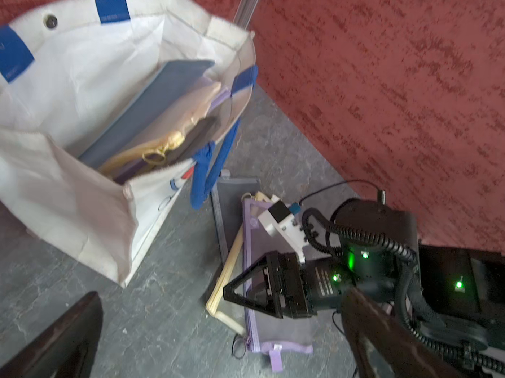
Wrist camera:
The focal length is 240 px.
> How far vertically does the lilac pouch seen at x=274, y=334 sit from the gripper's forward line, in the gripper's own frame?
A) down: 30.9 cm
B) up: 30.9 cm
A
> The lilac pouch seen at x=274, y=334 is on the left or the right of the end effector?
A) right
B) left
A
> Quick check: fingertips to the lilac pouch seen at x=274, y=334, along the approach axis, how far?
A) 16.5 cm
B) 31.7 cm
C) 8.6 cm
A
